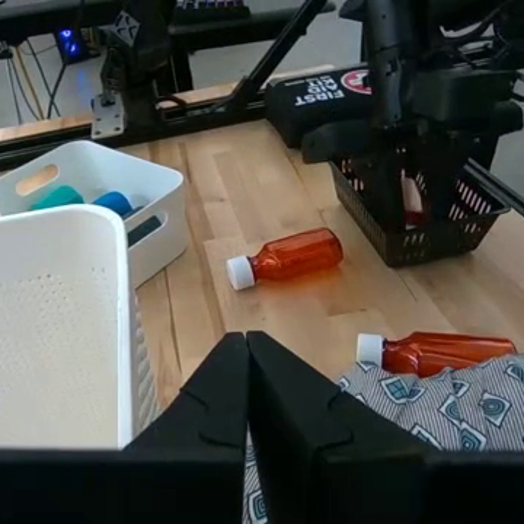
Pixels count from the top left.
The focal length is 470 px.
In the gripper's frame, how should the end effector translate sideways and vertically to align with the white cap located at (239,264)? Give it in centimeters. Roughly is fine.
Right by 2 cm, down by 9 cm
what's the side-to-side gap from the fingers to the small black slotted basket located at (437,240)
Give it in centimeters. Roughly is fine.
Right by 20 cm
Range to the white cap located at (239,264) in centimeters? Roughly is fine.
43 cm
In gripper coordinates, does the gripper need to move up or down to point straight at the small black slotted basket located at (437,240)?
Down
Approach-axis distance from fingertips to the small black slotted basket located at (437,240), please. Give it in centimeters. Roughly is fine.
31 cm
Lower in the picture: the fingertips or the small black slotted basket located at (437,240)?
The fingertips
